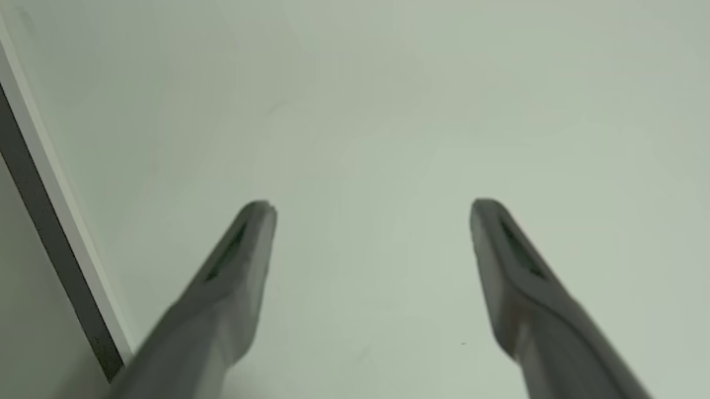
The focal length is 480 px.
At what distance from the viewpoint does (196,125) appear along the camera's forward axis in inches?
23.23

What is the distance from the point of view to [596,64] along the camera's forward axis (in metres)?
0.53

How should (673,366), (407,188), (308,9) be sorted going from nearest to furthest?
(308,9), (407,188), (673,366)

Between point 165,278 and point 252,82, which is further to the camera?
point 165,278

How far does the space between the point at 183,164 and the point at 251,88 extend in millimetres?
141

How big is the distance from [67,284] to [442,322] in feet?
1.85

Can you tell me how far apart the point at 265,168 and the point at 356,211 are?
13.2cm

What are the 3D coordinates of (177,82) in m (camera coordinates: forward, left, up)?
(0.563, 0.209, 0.138)

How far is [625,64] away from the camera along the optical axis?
527mm

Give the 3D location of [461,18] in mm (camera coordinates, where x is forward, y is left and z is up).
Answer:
(512, -116, 197)

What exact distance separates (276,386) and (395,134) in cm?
49.0

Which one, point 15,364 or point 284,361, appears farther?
point 284,361

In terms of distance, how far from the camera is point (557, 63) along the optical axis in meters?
0.53

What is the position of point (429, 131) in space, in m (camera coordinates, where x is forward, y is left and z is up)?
(0.579, -0.090, 0.082)

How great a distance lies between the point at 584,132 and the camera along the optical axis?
56.9 centimetres

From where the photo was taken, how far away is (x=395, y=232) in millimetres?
652

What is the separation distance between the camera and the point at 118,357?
2.581ft

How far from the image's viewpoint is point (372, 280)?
694mm

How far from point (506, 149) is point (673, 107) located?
197mm

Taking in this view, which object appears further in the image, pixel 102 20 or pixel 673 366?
pixel 673 366

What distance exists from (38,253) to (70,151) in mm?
171

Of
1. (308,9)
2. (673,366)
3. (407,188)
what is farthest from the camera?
(673,366)

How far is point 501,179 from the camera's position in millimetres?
605
